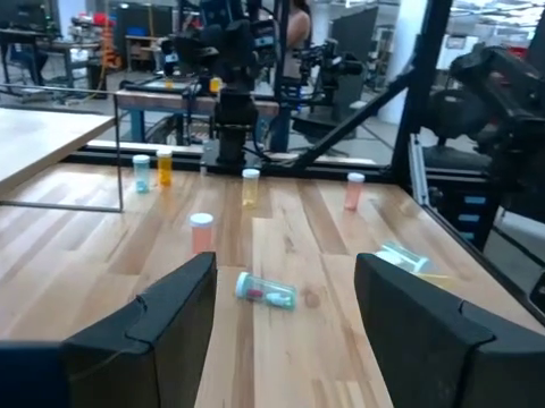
which nearer the spot at (32, 167) or the spot at (464, 209):
spot at (32, 167)
measured distance the spot at (470, 203) to the spot at (523, 146) (mm):
152
nearest to cam (the spot at (486, 342)|the spot at (470, 203)):
spot at (486, 342)
measured depth of the spot at (265, 244) (mm):
510
the spot at (232, 384) z distance from camera (mm):
295
